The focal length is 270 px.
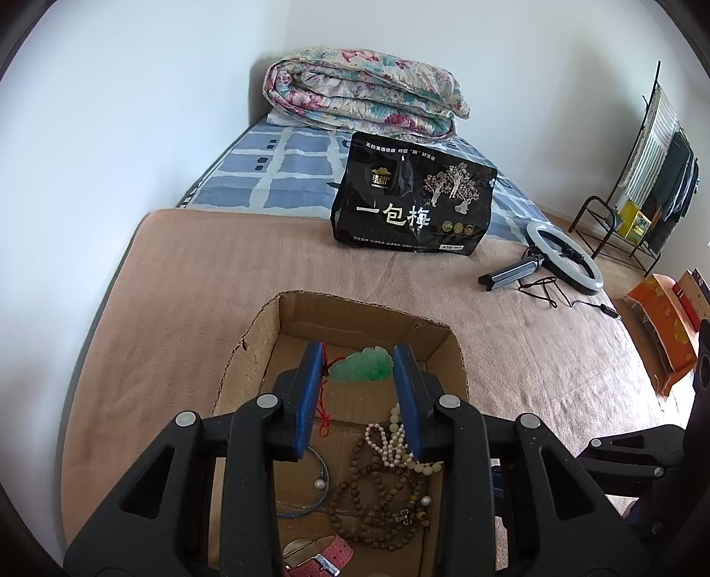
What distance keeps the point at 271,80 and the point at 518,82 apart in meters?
1.369

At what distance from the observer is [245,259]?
0.324 m

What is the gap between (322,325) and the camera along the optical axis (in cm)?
25.3

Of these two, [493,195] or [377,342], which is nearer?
[377,342]

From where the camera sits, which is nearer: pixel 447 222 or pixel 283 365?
pixel 283 365

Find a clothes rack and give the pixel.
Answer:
(657, 156)

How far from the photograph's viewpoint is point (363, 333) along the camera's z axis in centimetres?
25.4

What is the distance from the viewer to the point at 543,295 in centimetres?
40.4

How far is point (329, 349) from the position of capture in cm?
26.1

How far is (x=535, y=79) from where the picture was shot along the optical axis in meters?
1.027

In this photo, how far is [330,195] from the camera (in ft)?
1.631

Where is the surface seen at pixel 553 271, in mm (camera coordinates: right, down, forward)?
(414, -16, 466)

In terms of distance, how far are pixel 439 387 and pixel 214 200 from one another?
19.06 inches

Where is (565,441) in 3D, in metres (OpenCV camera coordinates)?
(0.254, 0.198, 0.214)

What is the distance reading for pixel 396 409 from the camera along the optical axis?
8.43 inches

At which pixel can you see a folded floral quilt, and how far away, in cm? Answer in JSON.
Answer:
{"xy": [359, 97], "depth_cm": 78.5}

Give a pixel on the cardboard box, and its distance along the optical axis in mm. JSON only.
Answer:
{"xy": [262, 336], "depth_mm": 217}

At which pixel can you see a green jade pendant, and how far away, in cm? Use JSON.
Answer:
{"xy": [360, 365], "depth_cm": 12.5}

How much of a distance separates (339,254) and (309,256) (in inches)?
1.61

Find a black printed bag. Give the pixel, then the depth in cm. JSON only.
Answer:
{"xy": [414, 204], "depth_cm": 36.1}

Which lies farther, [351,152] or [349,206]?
[349,206]

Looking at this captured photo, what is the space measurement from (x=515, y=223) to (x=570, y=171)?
1.598 metres
